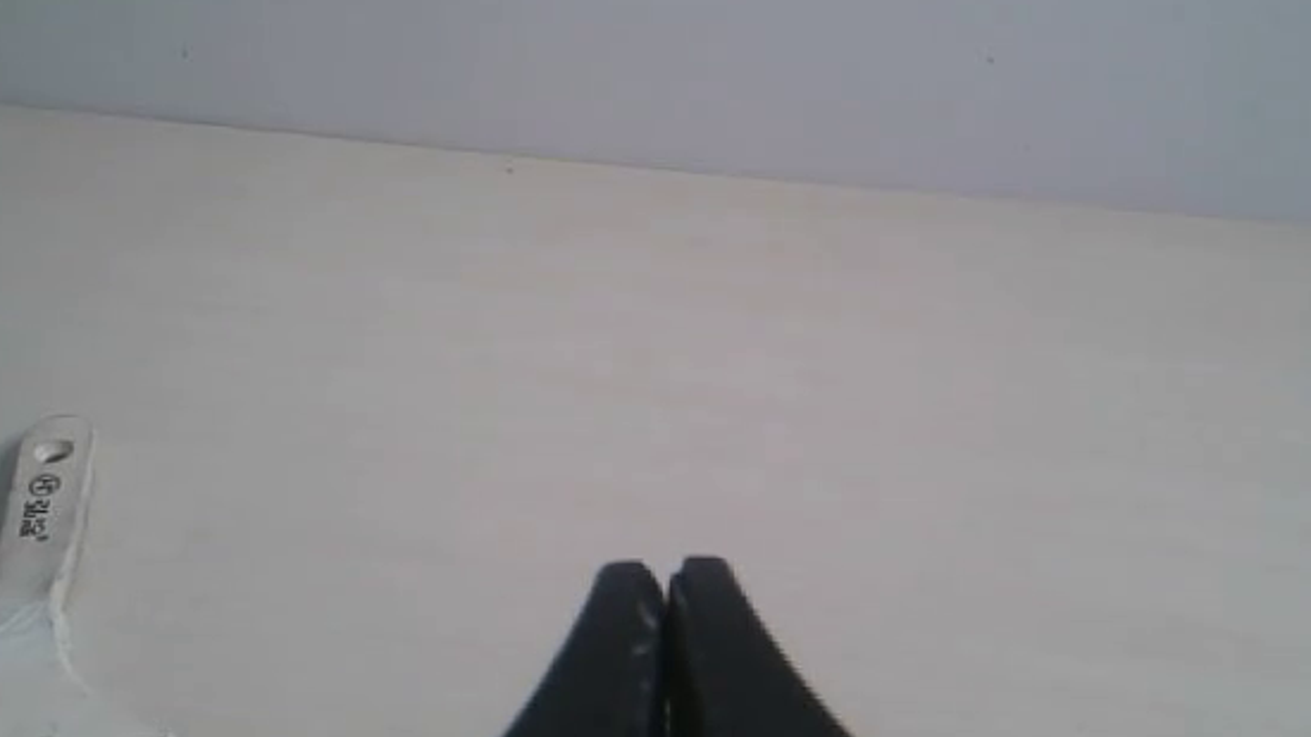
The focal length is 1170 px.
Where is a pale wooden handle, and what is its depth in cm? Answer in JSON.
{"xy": [48, 492], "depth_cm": 41.4}
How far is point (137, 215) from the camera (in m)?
0.595
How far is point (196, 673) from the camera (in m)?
0.353
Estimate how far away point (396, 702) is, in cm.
34.8
